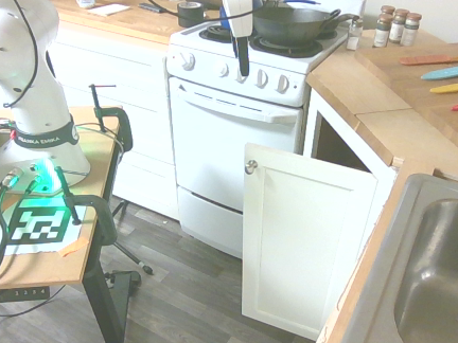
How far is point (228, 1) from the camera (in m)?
0.74
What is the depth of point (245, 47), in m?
0.83
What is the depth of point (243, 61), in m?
0.86
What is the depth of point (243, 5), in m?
0.75
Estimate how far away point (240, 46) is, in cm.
83.1
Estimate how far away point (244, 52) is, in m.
0.84
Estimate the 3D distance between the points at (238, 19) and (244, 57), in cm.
10.3
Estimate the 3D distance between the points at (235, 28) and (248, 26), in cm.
2.4
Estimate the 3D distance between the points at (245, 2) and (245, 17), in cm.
2.5
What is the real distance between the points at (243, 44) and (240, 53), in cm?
2.0
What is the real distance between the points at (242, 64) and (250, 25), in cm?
10.6
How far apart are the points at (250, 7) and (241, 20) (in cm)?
2.8
